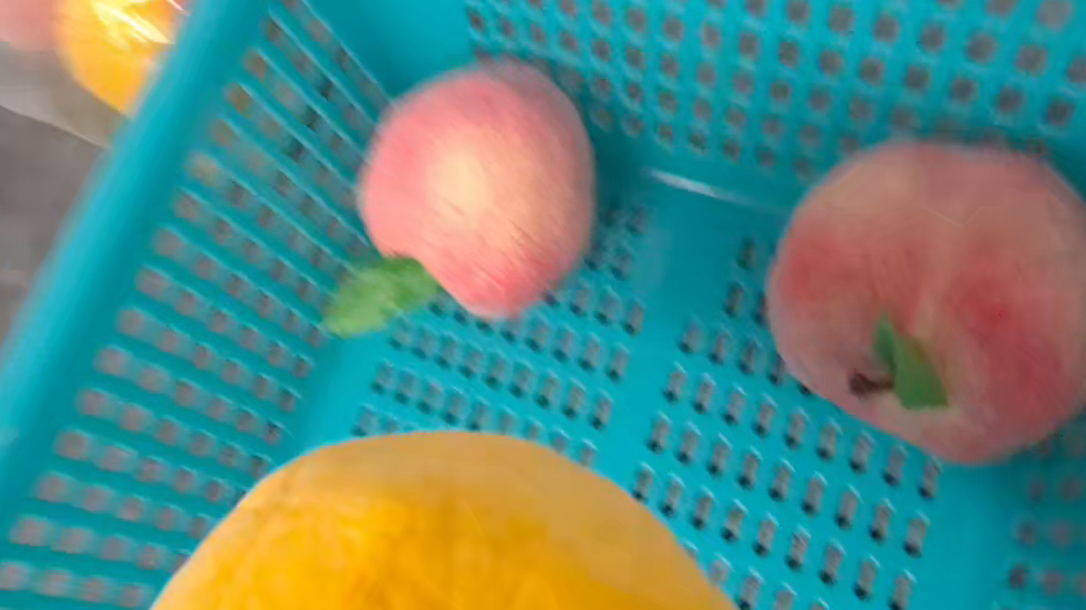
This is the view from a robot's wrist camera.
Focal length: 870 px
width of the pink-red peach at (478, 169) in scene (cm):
7
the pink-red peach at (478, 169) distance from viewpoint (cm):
24
